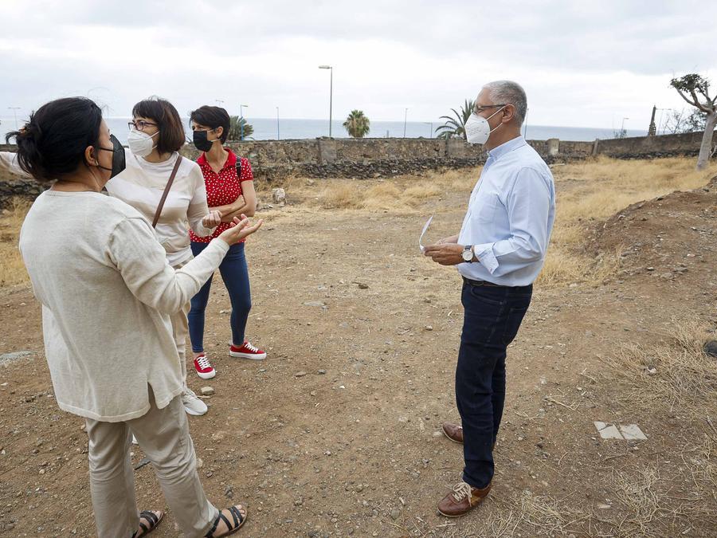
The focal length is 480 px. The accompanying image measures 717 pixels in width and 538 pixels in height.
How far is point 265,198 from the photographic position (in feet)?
42.4

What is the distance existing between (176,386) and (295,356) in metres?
2.17

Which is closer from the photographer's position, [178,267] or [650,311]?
[178,267]

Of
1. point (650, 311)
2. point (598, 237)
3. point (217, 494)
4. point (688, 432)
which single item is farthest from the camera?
point (598, 237)

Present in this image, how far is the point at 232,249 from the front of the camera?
310 centimetres

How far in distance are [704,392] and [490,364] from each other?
1.98m

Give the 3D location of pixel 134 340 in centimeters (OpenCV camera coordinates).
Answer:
(-72, 23, 149)

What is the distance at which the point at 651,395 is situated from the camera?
3103mm

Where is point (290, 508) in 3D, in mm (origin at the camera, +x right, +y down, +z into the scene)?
(-323, 1123, 2230)

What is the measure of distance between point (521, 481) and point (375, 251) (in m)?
5.27

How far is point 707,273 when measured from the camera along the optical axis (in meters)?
5.25

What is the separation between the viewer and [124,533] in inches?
71.5

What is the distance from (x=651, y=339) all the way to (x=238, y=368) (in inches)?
128

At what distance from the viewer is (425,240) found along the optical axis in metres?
8.38

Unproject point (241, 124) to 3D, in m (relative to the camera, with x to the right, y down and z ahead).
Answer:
(-10.20, -12.56, 41.10)

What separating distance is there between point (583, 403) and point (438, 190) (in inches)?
480

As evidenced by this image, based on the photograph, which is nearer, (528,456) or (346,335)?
(528,456)

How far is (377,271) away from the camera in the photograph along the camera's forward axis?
6342 millimetres

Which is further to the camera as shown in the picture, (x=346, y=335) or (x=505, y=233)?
(x=346, y=335)

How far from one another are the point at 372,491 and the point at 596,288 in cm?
397

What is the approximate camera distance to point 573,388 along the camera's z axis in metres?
3.27

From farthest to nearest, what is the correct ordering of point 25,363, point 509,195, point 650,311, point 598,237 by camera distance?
point 598,237, point 650,311, point 25,363, point 509,195

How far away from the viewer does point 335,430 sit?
2837 millimetres
